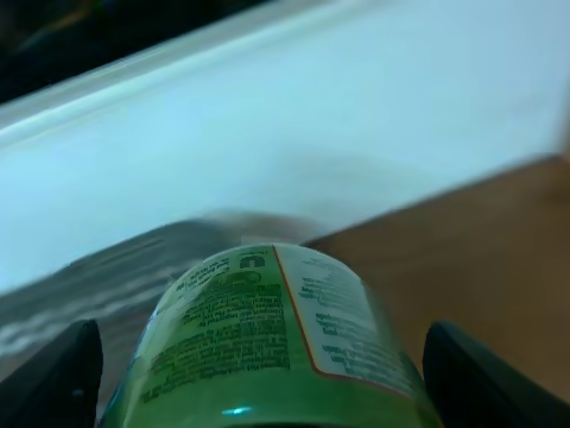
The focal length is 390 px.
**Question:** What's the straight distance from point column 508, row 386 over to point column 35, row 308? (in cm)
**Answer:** 68.9

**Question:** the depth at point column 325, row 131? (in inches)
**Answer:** 20.7

